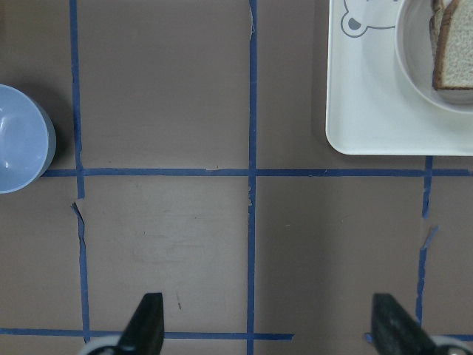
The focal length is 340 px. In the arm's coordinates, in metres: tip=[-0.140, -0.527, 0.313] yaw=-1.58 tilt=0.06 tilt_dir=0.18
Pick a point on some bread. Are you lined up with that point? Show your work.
Bread: pixel (454, 55)
Where the gripper would land: (252, 207)
Gap right in the image: about 0.252 m
Gap up in the image: about 0.187 m
Image right, in the arm's axes = (cos(yaw), sin(yaw)) = (cos(-1.58), sin(-1.58)) = (-0.009, -1.000)
Image up, in the arm's axes = (-sin(yaw), cos(yaw)) = (1.000, -0.009)
Move = gap right * image right + gap up * image up = 0.252 * (-0.009, -1.000) + 0.187 * (1.000, -0.009) = (0.185, -0.254) m
New position = tip + move = (-0.140, -0.527) + (0.185, -0.254) = (0.045, -0.781) m
Length of the move = sqrt(0.185^2 + (-0.254)^2) = 0.314 m
Lined up (within 0.02 m)? 0.314 >= 0.02, so no
